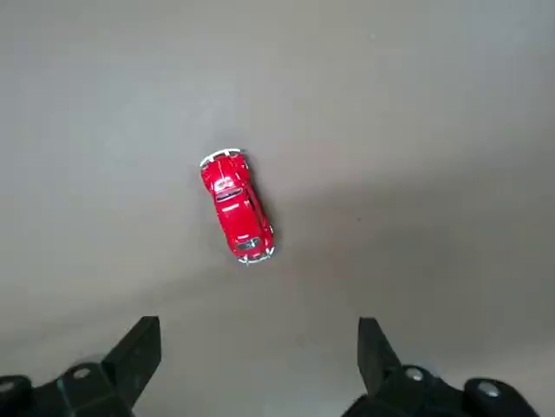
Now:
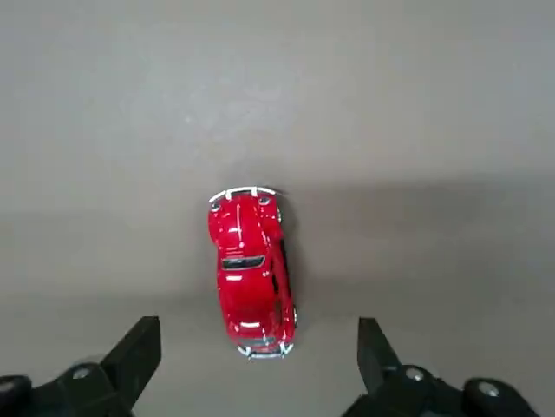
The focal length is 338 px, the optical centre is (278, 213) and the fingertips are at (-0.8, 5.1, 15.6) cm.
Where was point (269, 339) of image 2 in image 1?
[257, 242]
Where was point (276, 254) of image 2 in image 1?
[248, 186]
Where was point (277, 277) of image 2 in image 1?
[253, 200]
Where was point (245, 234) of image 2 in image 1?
[227, 178]
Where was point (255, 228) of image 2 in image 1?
[232, 172]
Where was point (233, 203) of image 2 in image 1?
[215, 162]
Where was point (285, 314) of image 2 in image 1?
[264, 226]
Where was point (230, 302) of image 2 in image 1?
[226, 223]
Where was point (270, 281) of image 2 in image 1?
[249, 204]
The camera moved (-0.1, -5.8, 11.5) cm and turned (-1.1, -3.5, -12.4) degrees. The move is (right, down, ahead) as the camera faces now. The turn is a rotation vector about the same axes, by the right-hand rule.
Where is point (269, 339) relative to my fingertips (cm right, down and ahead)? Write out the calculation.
Match in image 1: (257, 242)
Lens distortion: small
With the camera's turn undone = (257, 242) rotated by (1.1, 3.5, 12.4) degrees = (273, 233)
Disparity in y = 233 - 339 = -106 px
Pixels from centre = 233 - 213 = 20 px
Depth = (focal length * move down - pixels from centre * move ahead) / disparity = (338 * (-5.8) - 20 * 11.5) / (-106) = (-1960.4 - 230) / (-106) = -2190.4 / (-106) = 20.7 cm
Right of the camera = (x - centre x) * depth / focal length = (269 - 278) * 20.7 / 338 = -0.6 cm
Down from the camera = (y - centre y) * depth / focal length = (339 - 213) * 20.7 / 338 = 7.7 cm
Offset = (right, down, depth) - fingertips = (-0.6, 7.7, 20.7) - (-0.8, 5.1, 15.6) = (0.2, 2.6, 5.1) cm
Between the fingers? no
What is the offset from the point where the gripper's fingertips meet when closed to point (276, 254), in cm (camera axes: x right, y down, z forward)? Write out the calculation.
Match in image 1: (248, 186)
Lens distortion: small
With the camera's turn undone = (248, 186) rotated by (1.1, 3.5, 12.4) degrees = (276, 176)
Disparity in y = 176 - 254 = -78 px
Pixels from centre = 176 - 213 = -37 px
Depth = (focal length * move down - pixels from centre * move ahead) / disparity = (338 * (-5.8) - (-37) * 11.5) / (-78) = (-1960.4 - (-425.5)) / (-78) = -1534.9 / (-78) = 19.7 cm
Right of the camera = (x - centre x) * depth / focal length = (276 - 278) * 19.7 / 338 = -0.1 cm
Down from the camera = (y - centre y) * depth / focal length = (254 - 213) * 19.7 / 338 = 2.4 cm
Offset = (right, down, depth) - fingertips = (-0.1, 2.4, 19.7) - (-0.8, 5.1, 15.6) = (0.7, -2.7, 4.1) cm
Between the fingers? no
